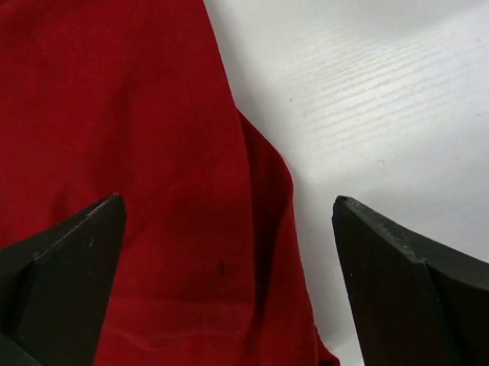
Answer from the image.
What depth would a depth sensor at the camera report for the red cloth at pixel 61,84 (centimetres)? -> about 19.4 cm
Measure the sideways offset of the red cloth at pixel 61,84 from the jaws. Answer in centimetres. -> left 7.9 cm
